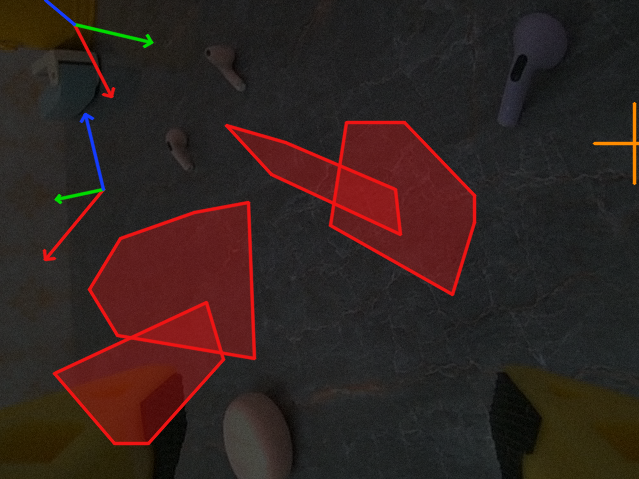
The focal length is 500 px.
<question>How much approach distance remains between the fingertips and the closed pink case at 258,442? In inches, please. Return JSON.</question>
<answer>{"estimate_in": 4.0}</answer>
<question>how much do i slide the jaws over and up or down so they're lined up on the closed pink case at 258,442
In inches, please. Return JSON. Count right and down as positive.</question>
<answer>{"right_in": -1.5, "down_in": 5.6}</answer>
